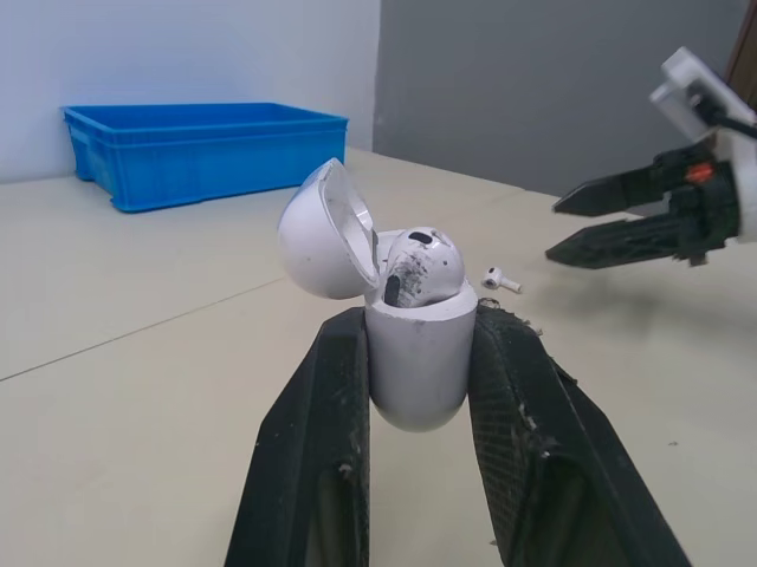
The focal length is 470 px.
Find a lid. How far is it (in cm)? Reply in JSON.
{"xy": [327, 236], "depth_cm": 7.4}
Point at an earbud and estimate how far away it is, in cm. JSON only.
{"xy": [424, 274], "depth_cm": 7.9}
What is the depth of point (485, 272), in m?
0.389
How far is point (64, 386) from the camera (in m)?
0.236
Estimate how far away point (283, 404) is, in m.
0.067
